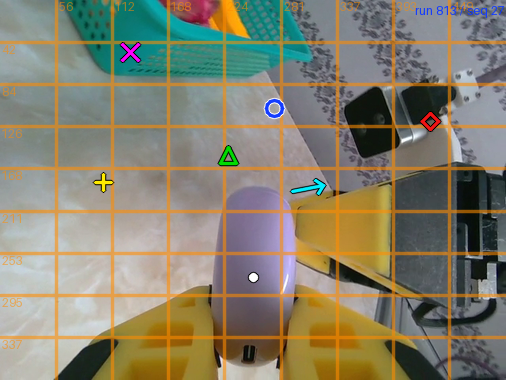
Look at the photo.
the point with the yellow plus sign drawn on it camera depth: 9.6 inches
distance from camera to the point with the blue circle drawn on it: 21.9 inches
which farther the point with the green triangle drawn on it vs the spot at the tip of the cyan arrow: The spot at the tip of the cyan arrow
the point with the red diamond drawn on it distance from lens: 7.3 inches
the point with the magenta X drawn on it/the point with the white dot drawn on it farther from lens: The point with the magenta X drawn on it
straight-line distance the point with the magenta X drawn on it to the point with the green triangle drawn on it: 6.5 inches
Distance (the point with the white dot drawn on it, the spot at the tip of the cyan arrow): 21.3 inches
